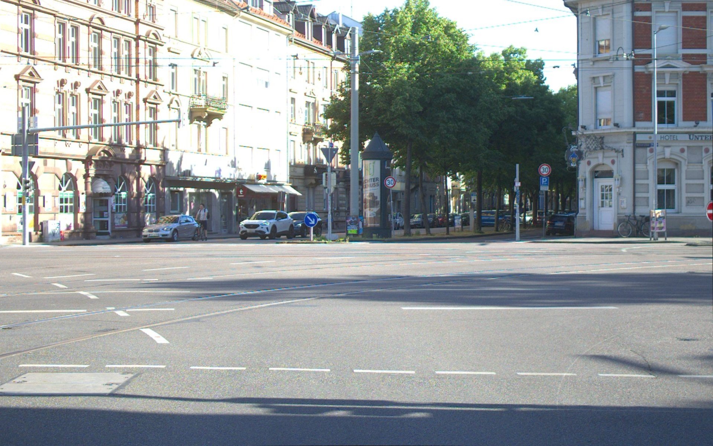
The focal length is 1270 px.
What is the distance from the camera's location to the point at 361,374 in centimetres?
1080

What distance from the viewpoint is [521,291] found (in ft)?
65.5

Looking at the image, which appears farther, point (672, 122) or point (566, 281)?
point (672, 122)

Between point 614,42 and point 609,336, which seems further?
point 614,42

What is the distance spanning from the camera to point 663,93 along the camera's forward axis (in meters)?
57.5

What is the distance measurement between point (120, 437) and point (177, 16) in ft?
233

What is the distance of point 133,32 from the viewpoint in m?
71.5

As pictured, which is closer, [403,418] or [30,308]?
[403,418]

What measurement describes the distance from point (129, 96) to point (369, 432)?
212ft

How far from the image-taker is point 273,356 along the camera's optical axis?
11.8 metres

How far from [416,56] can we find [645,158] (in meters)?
15.5

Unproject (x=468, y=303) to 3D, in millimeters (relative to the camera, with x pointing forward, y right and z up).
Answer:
(18031, 1612, -1189)

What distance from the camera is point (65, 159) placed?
64.2 meters

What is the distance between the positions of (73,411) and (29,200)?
2146 inches

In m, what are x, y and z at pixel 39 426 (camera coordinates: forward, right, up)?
(8.03, -1.99, -1.30)

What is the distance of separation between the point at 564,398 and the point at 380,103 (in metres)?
59.4

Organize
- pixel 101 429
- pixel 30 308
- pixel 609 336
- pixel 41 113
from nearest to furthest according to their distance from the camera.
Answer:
pixel 101 429, pixel 609 336, pixel 30 308, pixel 41 113

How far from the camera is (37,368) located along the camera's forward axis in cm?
1065

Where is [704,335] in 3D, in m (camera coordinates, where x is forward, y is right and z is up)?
(14.22, 3.92, -1.29)

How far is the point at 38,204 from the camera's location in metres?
58.1

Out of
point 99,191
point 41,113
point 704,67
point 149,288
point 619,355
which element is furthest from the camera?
point 99,191

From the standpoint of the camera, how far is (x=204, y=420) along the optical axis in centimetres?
850

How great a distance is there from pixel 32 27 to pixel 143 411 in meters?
55.3
